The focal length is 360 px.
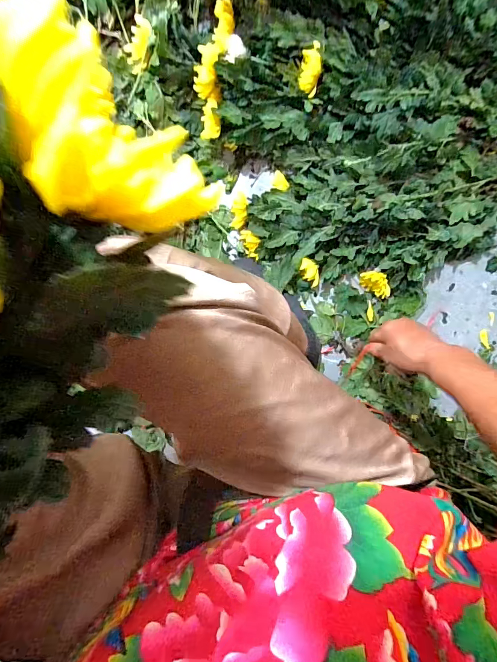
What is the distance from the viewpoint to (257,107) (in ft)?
2.05

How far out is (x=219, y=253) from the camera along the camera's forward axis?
27.28 inches

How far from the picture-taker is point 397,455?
34.8 centimetres

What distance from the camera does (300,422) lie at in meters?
0.29

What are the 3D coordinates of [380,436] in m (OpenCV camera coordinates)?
(0.127, 0.101, 0.344)

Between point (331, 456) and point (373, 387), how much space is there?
450 millimetres

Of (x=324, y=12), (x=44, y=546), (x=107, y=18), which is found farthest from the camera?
(x=107, y=18)

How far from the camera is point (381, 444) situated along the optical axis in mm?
341

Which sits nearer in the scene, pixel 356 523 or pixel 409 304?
pixel 356 523

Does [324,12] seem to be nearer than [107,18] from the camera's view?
Yes

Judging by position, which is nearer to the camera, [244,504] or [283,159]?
[244,504]

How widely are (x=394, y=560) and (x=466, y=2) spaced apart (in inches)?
32.71

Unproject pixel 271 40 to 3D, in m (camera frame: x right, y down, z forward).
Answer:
(0.038, -0.487, 0.601)

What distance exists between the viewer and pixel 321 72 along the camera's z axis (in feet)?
1.99

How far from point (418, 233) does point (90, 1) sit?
2.345 ft

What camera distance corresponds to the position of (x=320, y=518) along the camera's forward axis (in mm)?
216

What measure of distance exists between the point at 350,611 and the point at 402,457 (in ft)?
0.64

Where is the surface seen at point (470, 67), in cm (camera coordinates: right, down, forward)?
(41.2, -48.8, 66.6)

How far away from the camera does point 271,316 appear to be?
0.40m

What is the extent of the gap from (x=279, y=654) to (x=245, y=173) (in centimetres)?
71.6

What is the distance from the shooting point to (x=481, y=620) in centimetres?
15.9

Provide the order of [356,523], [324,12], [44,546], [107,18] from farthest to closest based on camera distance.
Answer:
[107,18], [324,12], [44,546], [356,523]

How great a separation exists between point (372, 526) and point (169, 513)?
222mm
